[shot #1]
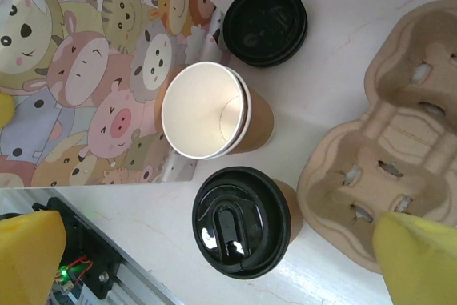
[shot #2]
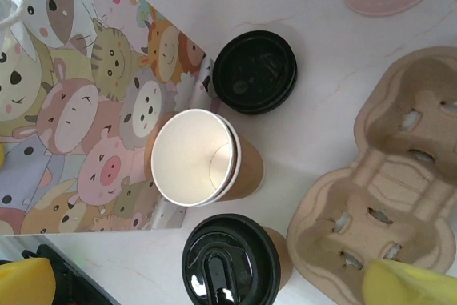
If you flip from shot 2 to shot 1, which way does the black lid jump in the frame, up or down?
up
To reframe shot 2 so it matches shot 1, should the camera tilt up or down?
down
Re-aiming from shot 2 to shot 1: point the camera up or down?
down
